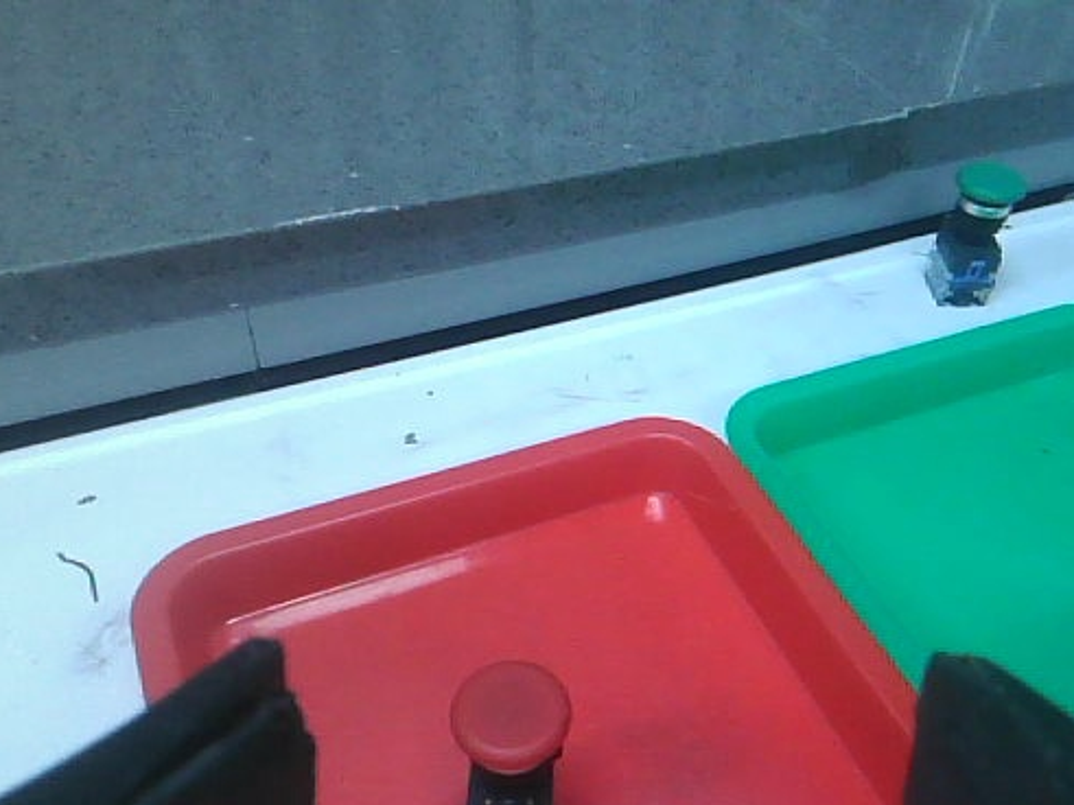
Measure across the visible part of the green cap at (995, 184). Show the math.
True size ≈ 3.7 cm
Edges: (959, 184), (1024, 184)
Size in pixels = 1024 - 959 = 65 px
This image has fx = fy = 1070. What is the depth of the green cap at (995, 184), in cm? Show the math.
Depth = focal length × true size / size in pixels = 1070 × 3.7 / 65 = 60.9 cm
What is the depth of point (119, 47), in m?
0.599
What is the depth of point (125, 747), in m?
0.082
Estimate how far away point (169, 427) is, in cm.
52.9
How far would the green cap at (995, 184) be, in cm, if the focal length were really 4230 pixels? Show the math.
Depth = focal length × true size / size in pixels = 4230 × 3.7 / 65 = 240.8 cm
